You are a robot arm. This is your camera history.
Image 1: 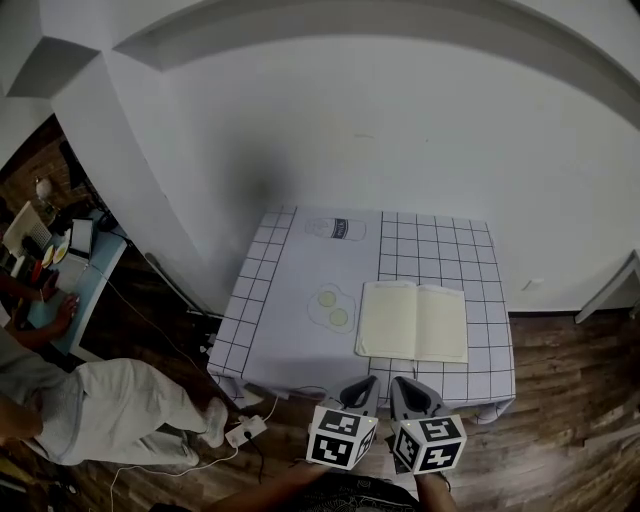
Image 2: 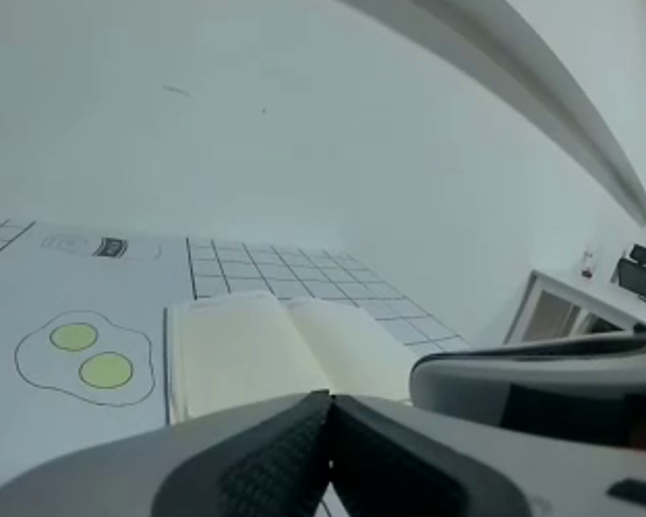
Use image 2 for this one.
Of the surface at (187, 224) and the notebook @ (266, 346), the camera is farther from the surface at (187, 224).
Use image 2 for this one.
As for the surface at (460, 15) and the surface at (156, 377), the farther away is the surface at (460, 15).
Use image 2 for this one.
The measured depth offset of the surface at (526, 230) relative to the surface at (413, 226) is 0.32 m.
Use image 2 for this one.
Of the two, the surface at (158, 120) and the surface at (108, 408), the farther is the surface at (158, 120).
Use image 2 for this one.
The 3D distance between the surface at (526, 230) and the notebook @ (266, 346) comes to 1.30 m.
